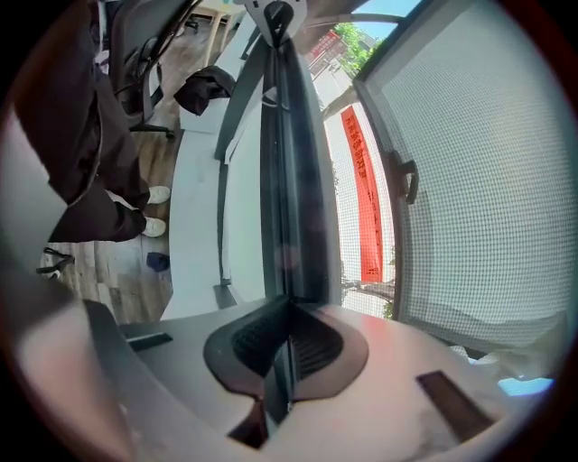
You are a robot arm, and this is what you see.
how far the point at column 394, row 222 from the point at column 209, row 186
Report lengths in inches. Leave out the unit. 39.6
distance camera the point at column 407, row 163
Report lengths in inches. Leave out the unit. 9.9
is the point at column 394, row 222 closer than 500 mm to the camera yes
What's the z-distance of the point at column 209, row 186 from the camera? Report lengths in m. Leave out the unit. 0.834
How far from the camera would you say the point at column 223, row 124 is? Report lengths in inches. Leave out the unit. 24.2
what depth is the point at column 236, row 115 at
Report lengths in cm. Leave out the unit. 55.2
